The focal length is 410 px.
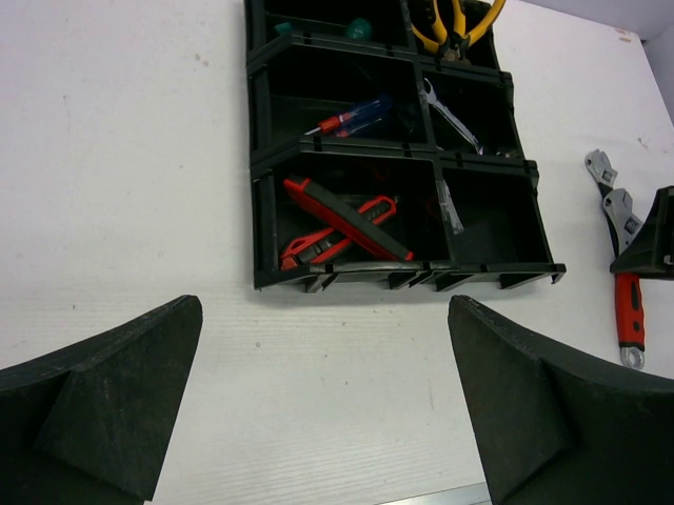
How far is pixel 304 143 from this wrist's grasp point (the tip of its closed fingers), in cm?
24.2

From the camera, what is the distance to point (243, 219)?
15.86 inches

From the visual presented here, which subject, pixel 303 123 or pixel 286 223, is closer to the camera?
pixel 286 223

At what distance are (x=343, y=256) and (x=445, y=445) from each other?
0.692ft

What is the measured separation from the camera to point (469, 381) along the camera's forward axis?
0.128 meters

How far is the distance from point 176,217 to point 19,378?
32.7 cm

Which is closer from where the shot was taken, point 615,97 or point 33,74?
point 33,74

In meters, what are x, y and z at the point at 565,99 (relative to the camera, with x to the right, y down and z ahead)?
(0.351, -0.248, 0.635)

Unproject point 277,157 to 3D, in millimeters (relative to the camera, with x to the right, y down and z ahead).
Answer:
(-56, -91, 370)

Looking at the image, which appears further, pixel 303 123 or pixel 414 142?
pixel 303 123

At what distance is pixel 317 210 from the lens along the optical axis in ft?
1.284

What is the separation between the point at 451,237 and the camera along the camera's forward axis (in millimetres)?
376

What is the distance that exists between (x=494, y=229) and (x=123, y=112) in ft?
1.400

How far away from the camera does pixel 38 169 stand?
0.355m

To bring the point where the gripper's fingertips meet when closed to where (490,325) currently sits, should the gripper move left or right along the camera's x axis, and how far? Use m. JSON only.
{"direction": "right", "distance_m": 0.046}

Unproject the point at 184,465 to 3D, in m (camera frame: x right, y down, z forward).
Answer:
(-0.123, 0.165, 0.323)

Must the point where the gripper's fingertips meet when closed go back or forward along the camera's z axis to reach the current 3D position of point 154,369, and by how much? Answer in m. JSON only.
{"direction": "back", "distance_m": 0.037}

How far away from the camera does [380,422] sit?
15.16 inches

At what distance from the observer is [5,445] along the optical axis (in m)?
0.064

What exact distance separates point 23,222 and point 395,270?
0.314 metres

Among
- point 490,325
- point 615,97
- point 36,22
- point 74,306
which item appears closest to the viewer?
point 490,325

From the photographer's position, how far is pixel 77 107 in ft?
1.256

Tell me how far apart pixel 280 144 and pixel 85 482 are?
322mm

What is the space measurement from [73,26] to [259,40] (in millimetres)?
183

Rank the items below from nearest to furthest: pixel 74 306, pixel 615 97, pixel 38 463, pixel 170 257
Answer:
pixel 38 463 < pixel 74 306 < pixel 170 257 < pixel 615 97

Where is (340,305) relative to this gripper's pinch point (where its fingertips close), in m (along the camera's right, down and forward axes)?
(0.006, 0.031, 0.259)

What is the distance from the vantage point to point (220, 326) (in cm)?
36.5
